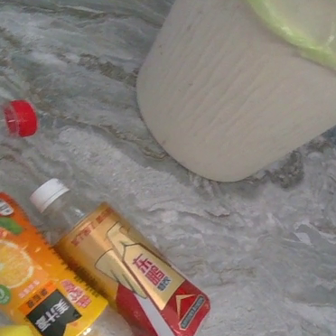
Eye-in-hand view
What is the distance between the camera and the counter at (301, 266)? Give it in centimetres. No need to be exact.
52 centimetres.
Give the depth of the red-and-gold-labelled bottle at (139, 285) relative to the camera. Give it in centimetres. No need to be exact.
29 centimetres.
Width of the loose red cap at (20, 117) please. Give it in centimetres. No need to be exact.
3 centimetres.
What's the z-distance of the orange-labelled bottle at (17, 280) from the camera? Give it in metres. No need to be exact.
0.25 metres.
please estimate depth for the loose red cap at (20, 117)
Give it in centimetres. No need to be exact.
31 centimetres.
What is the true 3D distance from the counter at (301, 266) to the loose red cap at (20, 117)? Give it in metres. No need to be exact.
0.40 metres.
